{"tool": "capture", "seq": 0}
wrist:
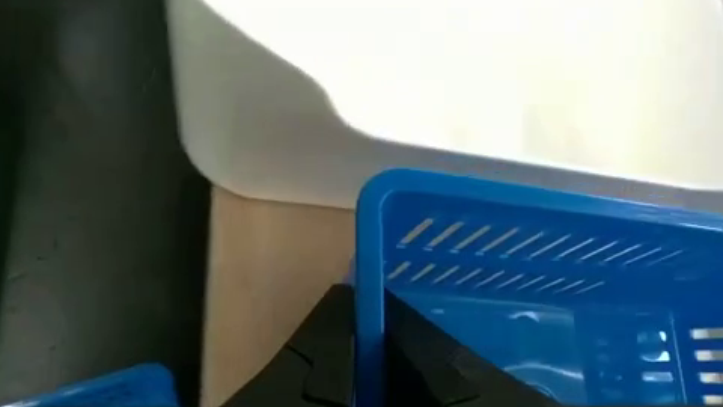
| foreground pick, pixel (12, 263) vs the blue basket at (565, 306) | The blue basket at (565, 306). |
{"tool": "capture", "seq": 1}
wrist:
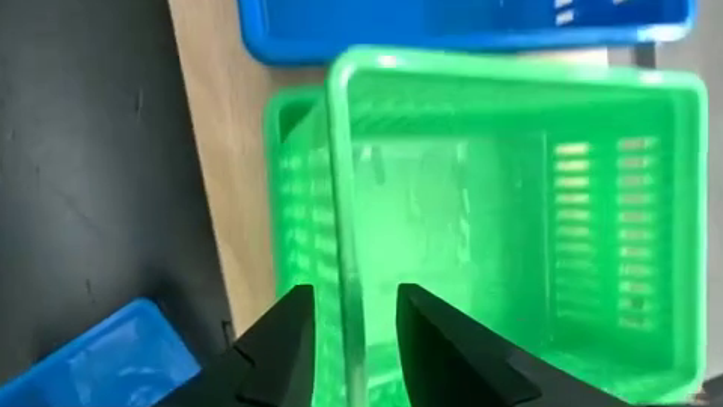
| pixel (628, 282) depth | 0.200 meters. |
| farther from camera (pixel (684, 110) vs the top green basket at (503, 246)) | The top green basket at (503, 246). |
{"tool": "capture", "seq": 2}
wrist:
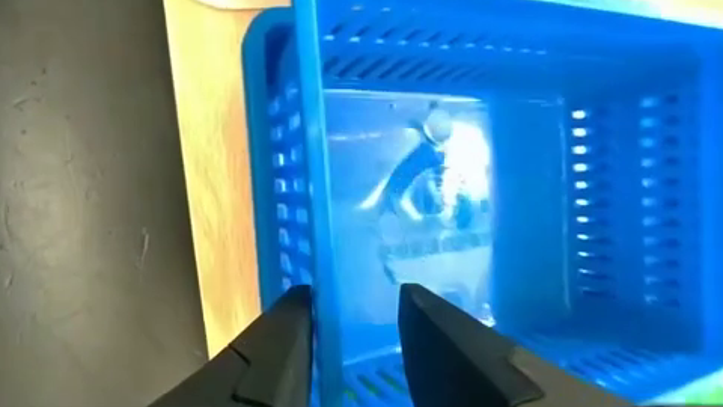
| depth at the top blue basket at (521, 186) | 0.243 meters. |
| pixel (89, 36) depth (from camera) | 0.288 meters. |
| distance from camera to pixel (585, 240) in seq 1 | 0.213 meters. |
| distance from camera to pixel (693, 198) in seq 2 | 0.211 meters. |
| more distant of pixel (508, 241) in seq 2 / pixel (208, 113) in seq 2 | Pixel (508, 241) in seq 2. |
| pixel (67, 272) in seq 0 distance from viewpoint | 0.250 meters. |
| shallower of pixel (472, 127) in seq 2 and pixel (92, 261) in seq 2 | Pixel (472, 127) in seq 2. |
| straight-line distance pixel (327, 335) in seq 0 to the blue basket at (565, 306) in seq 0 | 0.127 meters. |
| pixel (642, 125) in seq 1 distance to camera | 0.191 meters. |
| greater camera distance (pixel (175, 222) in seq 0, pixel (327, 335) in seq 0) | Pixel (175, 222) in seq 0. |
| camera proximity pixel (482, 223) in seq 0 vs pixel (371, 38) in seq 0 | Pixel (482, 223) in seq 0. |
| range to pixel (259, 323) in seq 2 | 0.084 meters. |
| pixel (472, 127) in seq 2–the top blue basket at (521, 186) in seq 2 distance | 0.040 meters. |
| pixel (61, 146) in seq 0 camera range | 0.272 meters. |
